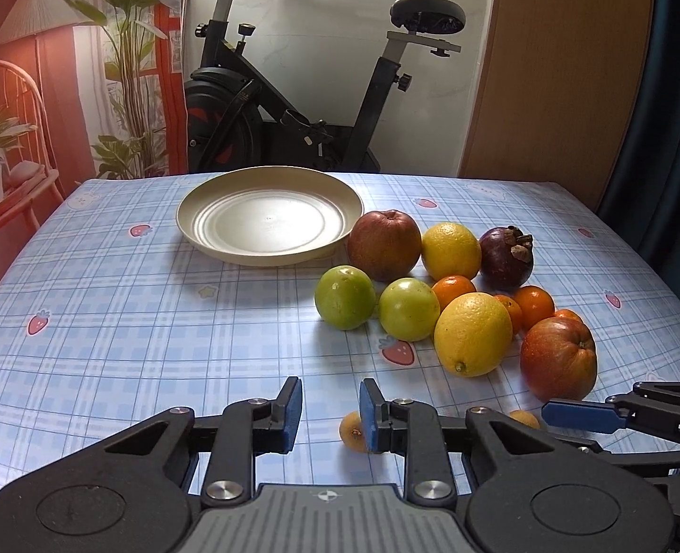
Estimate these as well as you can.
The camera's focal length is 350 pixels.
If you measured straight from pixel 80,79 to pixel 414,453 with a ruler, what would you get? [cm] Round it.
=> approx. 98 centimetres
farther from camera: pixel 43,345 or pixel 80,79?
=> pixel 80,79
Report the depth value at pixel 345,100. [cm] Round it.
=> approx. 123 centimetres
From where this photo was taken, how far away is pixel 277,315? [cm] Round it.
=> approx. 27 centimetres
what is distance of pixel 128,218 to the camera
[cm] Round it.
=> approx. 37 centimetres
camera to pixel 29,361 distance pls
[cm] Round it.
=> approx. 20 centimetres
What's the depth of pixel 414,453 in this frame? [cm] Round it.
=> approx. 7 centimetres
